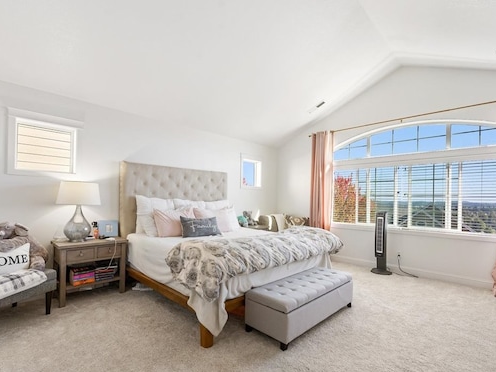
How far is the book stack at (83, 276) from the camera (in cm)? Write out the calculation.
Edges: (69, 276), (95, 276)
Physical span ≈ 29.7 cm
Span in the image = 95 - 69 = 26 px
Focal length ≈ 260 px
Depth = focal length * physical span / span in the image = 260 * 29.7 / 26 = 297.0 cm
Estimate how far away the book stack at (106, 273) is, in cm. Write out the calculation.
Edges: (94, 271), (118, 268)
Physical span ≈ 29.2 cm
Span in the image = sqrt((118 - 94)^2 + (271 - 268)^2) = 24 px
Depth = focal length * physical span / span in the image = 260 * 29.2 / 24 = 316.3 cm
